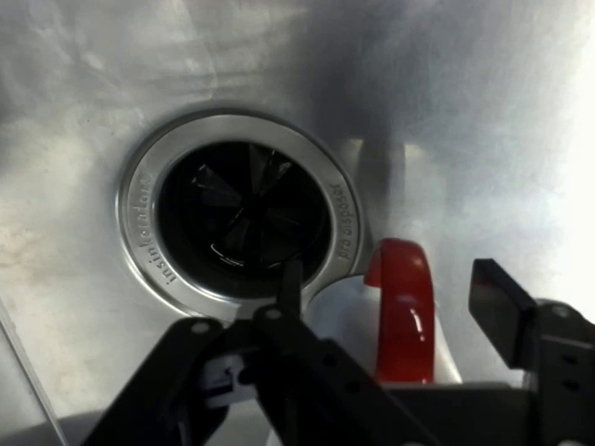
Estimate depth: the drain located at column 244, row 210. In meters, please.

Maybe 0.247 m.

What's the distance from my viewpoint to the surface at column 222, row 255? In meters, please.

Depth: 0.258 m.

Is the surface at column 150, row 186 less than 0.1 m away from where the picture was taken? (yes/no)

No.

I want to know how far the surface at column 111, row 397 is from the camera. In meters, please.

About 0.277 m.

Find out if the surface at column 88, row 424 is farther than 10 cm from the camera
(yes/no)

Yes.

